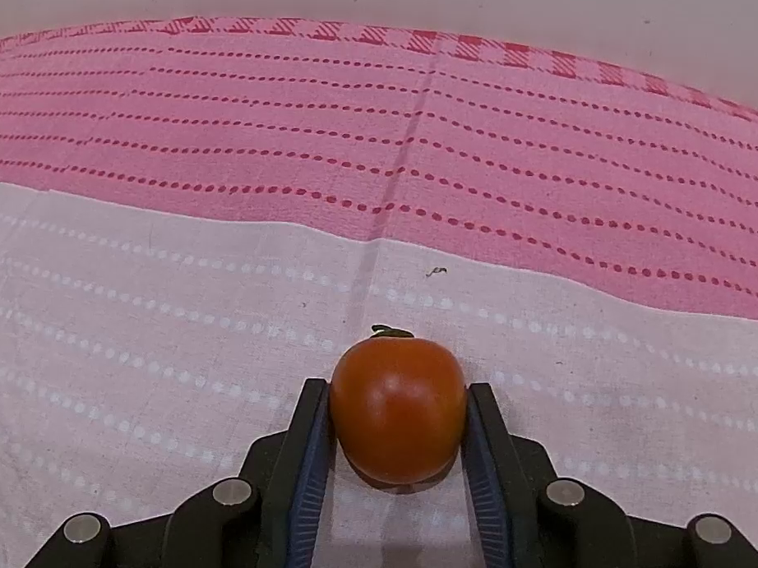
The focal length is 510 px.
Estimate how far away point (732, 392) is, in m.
0.13
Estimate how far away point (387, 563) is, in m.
0.10
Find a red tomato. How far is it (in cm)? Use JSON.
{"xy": [396, 410], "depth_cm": 10.1}
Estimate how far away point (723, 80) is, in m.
0.23
